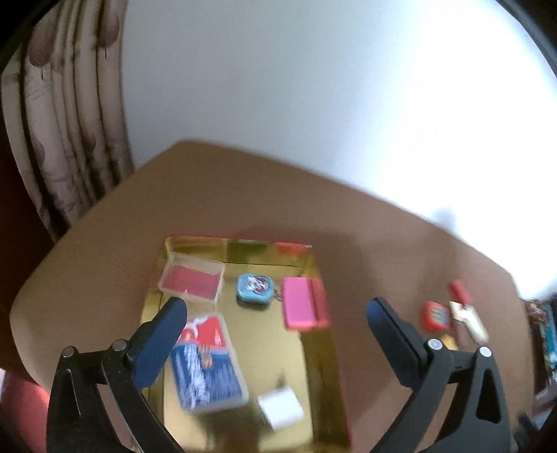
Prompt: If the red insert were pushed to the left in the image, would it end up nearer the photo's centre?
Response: no

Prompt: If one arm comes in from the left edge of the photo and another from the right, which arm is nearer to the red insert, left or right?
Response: left

